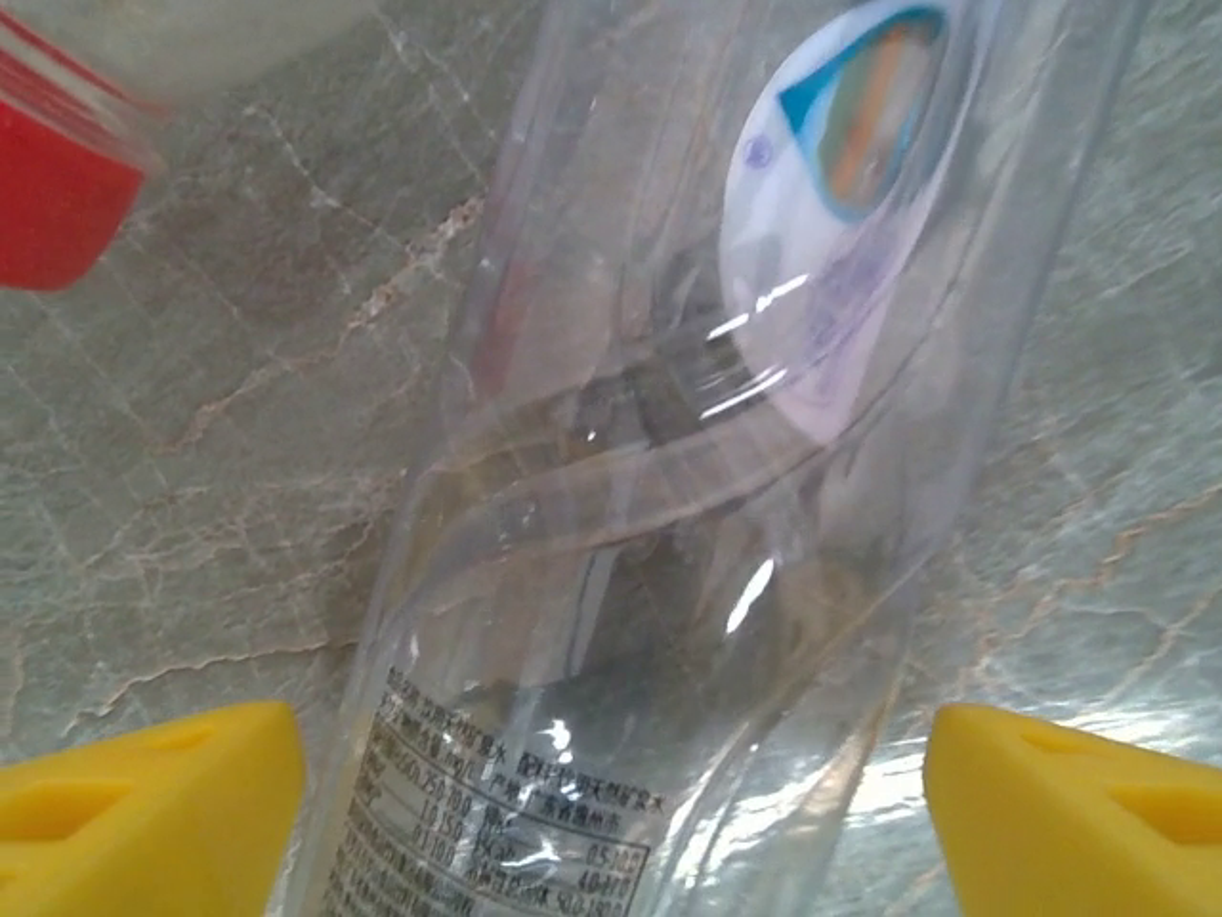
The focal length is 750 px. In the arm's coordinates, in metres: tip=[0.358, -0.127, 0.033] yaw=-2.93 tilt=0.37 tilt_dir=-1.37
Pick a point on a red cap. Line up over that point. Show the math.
Red cap: at (69, 182)
Spot straight below the gripper: (611, 682)
Gap right in the picture ~ -0.053 m
Gap up in the picture ~ 0.064 m
Picture right, in the arm's axes = (cos(yaw), sin(yaw)) = (cos(-2.93), sin(-2.93)) = (-0.978, -0.210)
Picture up, in the arm's axes = (-sin(yaw), cos(yaw)) = (0.210, -0.978)
Move = gap right * picture right + gap up * picture up = -0.053 * (-0.978, -0.210) + 0.064 * (0.210, -0.978) = (0.065, -0.051) m
Target = tip + move = (0.358, -0.127) + (0.065, -0.051) = (0.423, -0.178) m
Length of the move = sqrt(0.065**2 + (-0.051)**2) = 0.083 m
Lined up to begin with (within 0.02 m)? 0.083 >= 0.02, so no
